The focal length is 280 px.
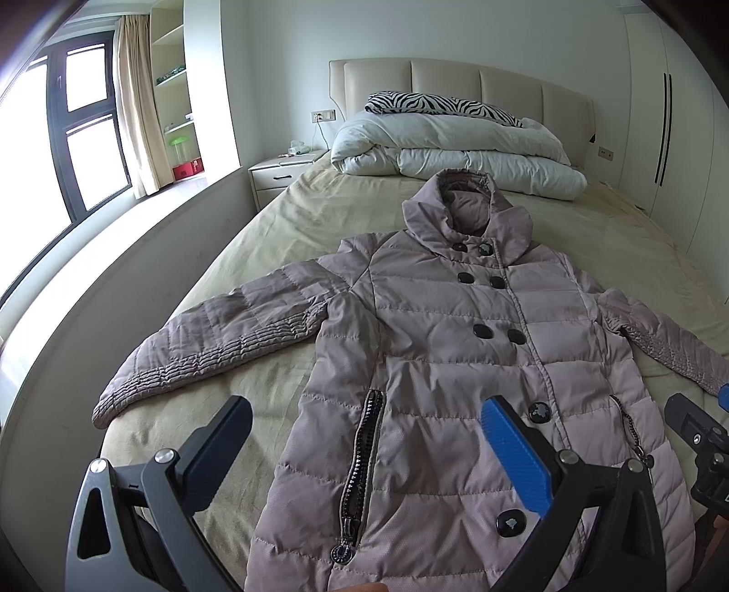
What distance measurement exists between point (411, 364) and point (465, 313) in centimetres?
11.5

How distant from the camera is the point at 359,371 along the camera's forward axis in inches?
10.83

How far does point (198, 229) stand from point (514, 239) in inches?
55.33

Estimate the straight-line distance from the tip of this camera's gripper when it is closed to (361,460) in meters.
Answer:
0.119

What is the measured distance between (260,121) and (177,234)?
1175 mm

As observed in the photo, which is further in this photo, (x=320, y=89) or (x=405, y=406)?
(x=320, y=89)

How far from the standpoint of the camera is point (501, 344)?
0.307 meters

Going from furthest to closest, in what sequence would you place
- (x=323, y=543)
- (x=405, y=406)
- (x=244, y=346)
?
(x=244, y=346) > (x=405, y=406) > (x=323, y=543)

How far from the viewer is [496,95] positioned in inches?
46.33

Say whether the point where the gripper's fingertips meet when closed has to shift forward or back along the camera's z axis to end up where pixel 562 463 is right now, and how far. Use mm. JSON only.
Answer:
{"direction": "back", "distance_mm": 71}

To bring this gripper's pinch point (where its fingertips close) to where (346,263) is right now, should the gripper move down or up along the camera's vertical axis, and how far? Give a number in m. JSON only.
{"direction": "up", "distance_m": 0.113}

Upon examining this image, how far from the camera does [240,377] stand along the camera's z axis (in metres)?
0.306

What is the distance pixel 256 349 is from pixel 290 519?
20.5 centimetres

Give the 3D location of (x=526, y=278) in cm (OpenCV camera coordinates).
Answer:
(26.2, -5.7, 40.2)

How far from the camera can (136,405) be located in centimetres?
26.0

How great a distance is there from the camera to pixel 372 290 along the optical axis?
382 millimetres

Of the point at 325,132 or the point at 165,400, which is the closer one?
the point at 165,400

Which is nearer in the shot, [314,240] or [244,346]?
[244,346]

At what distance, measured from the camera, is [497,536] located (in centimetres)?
15.0

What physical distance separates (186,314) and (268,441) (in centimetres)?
24.9

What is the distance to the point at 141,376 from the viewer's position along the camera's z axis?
0.280 m

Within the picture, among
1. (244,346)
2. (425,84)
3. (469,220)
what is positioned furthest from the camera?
(425,84)

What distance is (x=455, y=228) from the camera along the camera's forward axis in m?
0.518

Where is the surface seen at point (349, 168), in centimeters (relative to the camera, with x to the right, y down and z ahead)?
(-6.0, -51.7, 90.0)

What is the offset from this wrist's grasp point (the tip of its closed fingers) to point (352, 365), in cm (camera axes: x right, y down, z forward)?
(-1.3, 1.8, 14.7)

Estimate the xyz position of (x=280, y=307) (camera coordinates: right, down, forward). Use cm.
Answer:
(-12.0, -0.9, 37.8)

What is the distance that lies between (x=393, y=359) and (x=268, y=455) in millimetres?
163
